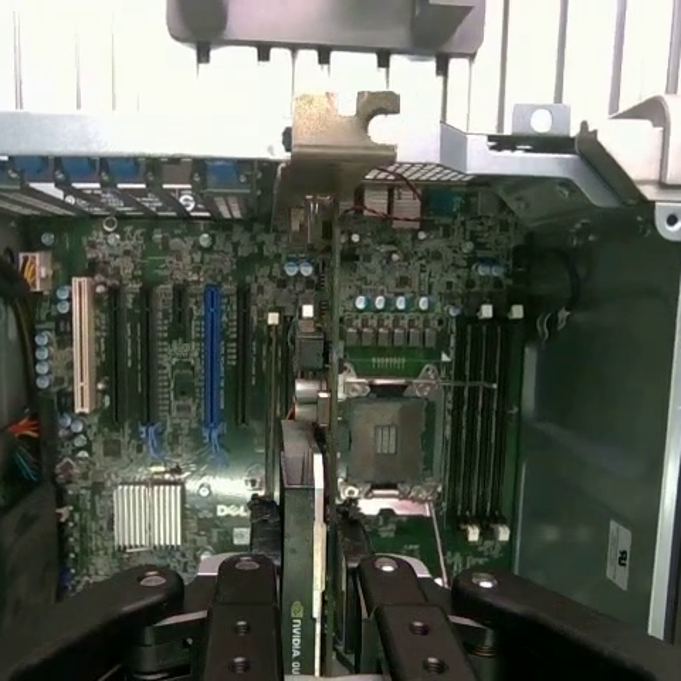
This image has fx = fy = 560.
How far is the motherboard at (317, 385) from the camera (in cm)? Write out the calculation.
True size ~ 31.2 cm
Opposite edges: (44, 399), (517, 375)
Apparent size = sqrt((517 - 44)**2 + (399 - 375)**2) = 474 px
Distance from the camera = focal length * true size / apparent size = 560 * 31.2 / 474 = 36.9 cm
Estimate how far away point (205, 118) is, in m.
0.207
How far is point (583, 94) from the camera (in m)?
0.376
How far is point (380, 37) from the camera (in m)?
0.364
